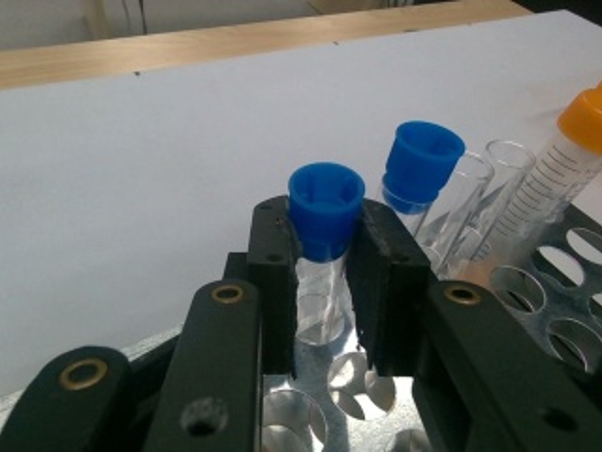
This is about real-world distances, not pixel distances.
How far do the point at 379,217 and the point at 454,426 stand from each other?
4.6 centimetres

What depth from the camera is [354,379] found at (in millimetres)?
97

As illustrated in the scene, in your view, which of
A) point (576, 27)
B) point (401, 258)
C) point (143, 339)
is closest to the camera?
point (401, 258)

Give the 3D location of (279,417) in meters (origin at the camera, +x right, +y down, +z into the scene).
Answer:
(-0.005, 0.042, 0.089)

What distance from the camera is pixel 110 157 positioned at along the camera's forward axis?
0.26 metres

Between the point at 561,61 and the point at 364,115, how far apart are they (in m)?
0.29

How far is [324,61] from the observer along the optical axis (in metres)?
0.39

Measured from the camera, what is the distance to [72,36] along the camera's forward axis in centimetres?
167.2

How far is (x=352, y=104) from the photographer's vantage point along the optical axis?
1.134 ft

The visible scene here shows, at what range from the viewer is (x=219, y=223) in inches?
9.37

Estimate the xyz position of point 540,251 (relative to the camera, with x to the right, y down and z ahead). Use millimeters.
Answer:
(90, 10, 159)

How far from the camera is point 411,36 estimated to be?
454 millimetres

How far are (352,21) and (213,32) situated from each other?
0.592 ft

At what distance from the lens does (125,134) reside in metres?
0.27

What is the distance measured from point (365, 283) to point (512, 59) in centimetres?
46.6

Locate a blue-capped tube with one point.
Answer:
(322, 236)

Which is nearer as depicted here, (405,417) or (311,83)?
(405,417)

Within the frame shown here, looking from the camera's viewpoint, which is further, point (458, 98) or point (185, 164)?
point (458, 98)
